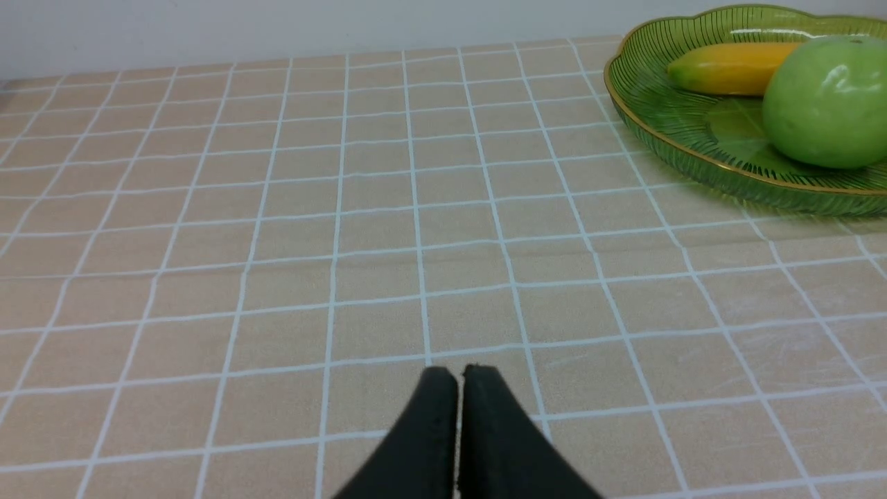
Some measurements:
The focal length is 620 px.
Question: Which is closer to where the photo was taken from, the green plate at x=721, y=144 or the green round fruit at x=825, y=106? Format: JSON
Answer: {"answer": "green round fruit"}

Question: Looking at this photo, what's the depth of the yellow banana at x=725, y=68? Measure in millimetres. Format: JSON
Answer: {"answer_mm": 437}

